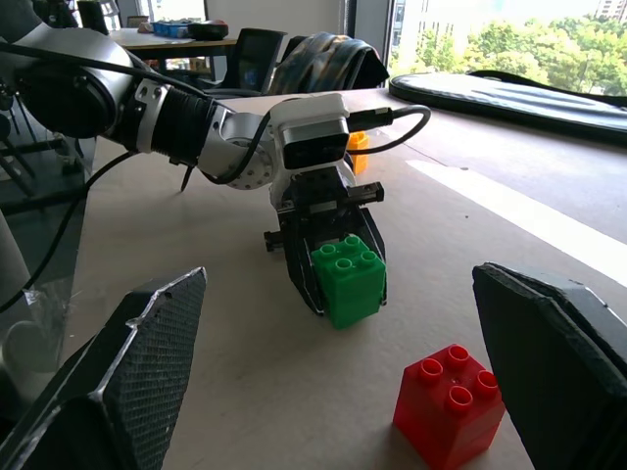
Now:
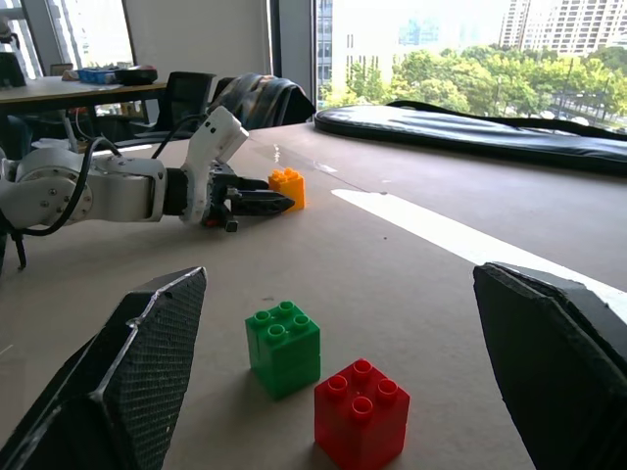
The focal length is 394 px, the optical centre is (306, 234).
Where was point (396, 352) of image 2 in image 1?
[481, 340]
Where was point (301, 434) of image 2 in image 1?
[377, 412]
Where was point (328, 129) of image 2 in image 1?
[403, 96]
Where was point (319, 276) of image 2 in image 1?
[396, 249]
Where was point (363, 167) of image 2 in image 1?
[442, 140]
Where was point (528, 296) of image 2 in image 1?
on the gripper
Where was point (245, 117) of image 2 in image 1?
[315, 77]
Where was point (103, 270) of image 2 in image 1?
[177, 220]
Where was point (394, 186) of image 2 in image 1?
[476, 162]
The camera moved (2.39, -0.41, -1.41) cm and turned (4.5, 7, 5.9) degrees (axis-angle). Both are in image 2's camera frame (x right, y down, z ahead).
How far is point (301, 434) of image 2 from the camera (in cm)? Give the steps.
Same point in image 1: (377, 412)
Lens distortion: small
Corrected for the turn = (377, 412) rotated by (-4.5, -7, -5.9) degrees = (350, 441)
Parallax in x = 350 - 301 = 49 px
Pixels from centre = 350 - 306 = 44 px
Depth = (focal length · move right - pixels from centre · move ahead) / parallax = (394 · 2.39 - 44 · (-1.41)) / 49 = (941.66 - (-62.04)) / 49 = 1003.7 / 49 = 20.5 cm
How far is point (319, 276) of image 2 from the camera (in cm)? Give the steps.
Same point in image 1: (396, 249)
Lens distortion: small
Corrected for the turn = (396, 249) rotated by (-4.5, -7, -5.9) degrees = (349, 273)
Parallax in x = 349 - 319 = 30 px
Pixels from centre = 349 - 306 = 43 px
Depth = (focal length · move right - pixels from centre · move ahead) / parallax = (394 · 2.39 - 43 · (-1.41)) / 30 = (941.66 - (-60.63)) / 30 = 1002.29 / 30 = 33.4 cm
